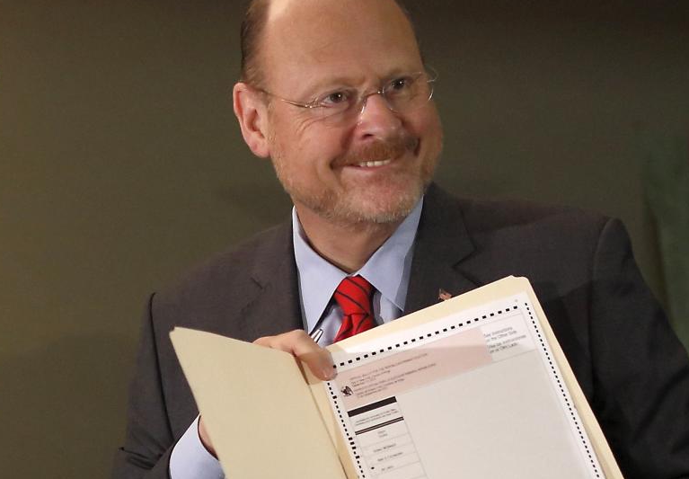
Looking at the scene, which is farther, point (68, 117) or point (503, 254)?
point (68, 117)

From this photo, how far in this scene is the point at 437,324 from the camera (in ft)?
4.14

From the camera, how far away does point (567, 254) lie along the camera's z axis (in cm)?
156

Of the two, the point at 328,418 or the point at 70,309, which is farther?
the point at 70,309

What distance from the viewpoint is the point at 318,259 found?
1676mm

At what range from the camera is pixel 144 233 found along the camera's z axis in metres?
2.55

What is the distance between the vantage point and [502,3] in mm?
2737

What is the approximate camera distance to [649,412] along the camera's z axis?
1.44 metres

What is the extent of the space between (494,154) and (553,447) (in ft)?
5.34

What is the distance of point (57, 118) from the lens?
2498mm

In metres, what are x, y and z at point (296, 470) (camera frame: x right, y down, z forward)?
(-0.05, 0.26, 1.17)

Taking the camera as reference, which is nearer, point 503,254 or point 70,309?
point 503,254

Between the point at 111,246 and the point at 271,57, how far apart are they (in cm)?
106

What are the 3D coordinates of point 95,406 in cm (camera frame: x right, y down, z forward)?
(-61, 41, 253)

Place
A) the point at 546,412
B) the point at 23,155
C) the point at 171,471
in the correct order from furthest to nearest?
1. the point at 23,155
2. the point at 171,471
3. the point at 546,412

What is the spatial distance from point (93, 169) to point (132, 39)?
13.0 inches

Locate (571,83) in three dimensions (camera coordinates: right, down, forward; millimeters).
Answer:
(612, -421, 2766)

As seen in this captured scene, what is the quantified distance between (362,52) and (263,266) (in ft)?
1.38

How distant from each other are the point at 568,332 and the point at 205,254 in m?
1.30

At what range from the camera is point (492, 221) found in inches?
65.5

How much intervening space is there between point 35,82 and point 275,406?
1560 mm

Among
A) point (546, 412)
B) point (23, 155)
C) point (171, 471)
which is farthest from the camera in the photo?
point (23, 155)

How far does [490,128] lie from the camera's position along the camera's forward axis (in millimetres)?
2768
